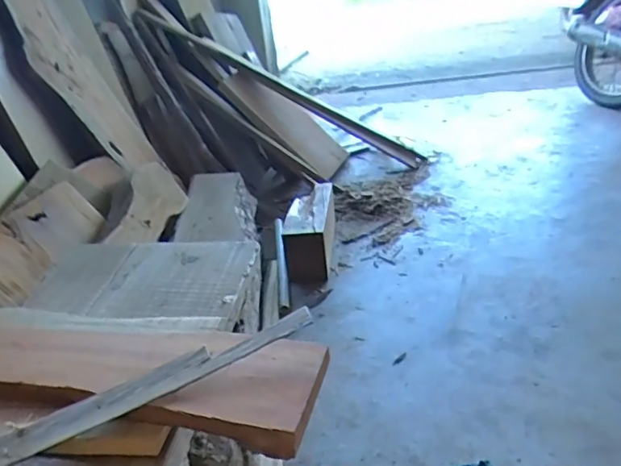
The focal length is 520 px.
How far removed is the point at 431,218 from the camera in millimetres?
1542

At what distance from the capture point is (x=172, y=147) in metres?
1.702

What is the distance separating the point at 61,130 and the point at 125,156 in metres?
0.176

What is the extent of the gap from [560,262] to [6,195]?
1255 mm

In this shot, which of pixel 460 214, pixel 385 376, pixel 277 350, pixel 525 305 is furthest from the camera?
pixel 460 214

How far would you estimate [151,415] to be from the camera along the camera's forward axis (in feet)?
1.746

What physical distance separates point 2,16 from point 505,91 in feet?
6.928

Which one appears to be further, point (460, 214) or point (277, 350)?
point (460, 214)

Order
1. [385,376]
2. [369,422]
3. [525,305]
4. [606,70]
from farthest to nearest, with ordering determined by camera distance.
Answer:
[606,70], [525,305], [385,376], [369,422]

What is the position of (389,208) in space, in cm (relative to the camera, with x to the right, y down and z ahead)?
(24.6, -7.6, 160.1)

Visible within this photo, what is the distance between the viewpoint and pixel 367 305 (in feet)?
4.028

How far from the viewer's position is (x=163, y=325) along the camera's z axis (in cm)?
65.4

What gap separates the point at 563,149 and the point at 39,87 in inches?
66.82

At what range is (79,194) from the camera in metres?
1.147

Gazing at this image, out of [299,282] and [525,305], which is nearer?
[525,305]

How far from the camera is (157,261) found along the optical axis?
86.7 cm

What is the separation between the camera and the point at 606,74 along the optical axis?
2.162m

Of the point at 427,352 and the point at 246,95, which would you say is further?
the point at 246,95

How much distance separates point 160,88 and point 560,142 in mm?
1459

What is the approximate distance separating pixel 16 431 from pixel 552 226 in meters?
1.360

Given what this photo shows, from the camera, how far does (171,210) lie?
1.286 m

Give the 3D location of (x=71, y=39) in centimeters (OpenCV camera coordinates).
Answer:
(-61.5, -49.7, 132.8)

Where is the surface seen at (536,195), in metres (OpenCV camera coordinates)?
(0.705, -0.117, 1.609)
